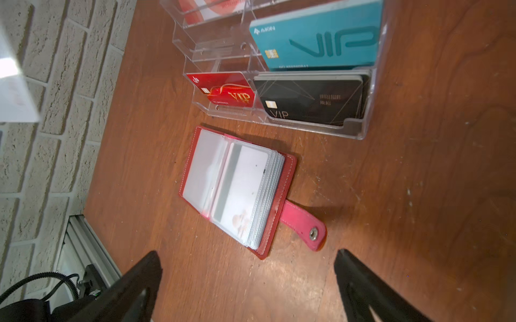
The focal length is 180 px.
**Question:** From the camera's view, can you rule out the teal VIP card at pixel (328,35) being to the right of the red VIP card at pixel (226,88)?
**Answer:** no

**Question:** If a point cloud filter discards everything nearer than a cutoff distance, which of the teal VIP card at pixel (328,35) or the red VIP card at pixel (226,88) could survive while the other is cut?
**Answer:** the red VIP card

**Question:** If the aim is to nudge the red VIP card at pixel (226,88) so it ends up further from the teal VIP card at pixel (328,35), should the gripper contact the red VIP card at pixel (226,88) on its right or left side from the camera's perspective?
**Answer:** right

